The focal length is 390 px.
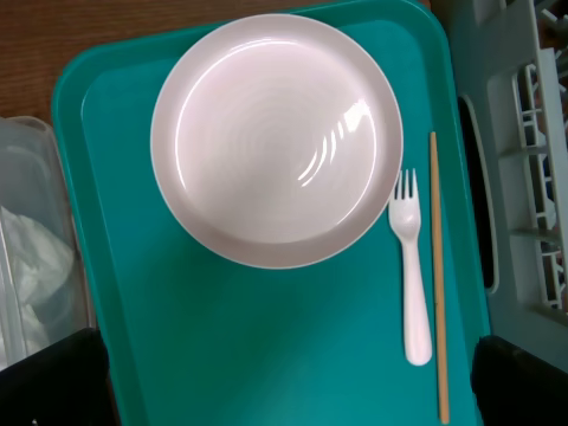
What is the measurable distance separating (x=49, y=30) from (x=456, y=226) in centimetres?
36.1

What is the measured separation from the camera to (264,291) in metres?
0.316

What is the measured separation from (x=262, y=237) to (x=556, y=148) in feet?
0.666

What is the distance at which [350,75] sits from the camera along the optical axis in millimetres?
294

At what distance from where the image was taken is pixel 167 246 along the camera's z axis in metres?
0.314

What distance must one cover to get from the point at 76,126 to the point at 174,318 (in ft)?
0.567

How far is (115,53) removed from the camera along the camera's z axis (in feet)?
0.971

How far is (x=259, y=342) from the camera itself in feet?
1.048

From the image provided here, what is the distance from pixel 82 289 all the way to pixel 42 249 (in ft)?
0.149

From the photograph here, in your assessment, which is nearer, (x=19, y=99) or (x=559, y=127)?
(x=559, y=127)

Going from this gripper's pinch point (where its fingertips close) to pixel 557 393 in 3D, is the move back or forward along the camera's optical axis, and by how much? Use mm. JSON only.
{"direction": "back", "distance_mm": 30}

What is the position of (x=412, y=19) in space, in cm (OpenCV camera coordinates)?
(10.0, -15.0, 29.5)

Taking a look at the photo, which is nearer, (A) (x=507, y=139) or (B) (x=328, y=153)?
(A) (x=507, y=139)

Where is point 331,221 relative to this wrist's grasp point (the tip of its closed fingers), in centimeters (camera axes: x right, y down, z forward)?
(3.7, -2.7, 21.1)

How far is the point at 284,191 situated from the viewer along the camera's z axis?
0.306 metres

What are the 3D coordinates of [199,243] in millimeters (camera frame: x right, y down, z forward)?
(-69, 25, 315)

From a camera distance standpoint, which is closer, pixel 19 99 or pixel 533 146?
pixel 533 146

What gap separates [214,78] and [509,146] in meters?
0.215

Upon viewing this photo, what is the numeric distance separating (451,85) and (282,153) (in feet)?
0.459

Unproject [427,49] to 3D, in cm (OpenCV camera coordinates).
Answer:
(11.3, -12.8, 29.7)

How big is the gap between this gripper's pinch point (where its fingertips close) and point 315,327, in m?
0.232

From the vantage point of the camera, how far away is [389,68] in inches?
11.97

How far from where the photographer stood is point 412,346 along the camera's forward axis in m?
0.311

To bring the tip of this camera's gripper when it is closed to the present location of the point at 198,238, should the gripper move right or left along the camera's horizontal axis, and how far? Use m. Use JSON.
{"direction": "left", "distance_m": 0.066}

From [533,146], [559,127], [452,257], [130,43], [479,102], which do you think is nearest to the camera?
[559,127]

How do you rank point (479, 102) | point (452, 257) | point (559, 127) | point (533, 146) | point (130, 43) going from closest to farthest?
1. point (559, 127)
2. point (533, 146)
3. point (479, 102)
4. point (130, 43)
5. point (452, 257)

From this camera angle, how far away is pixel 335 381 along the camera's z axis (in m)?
0.321
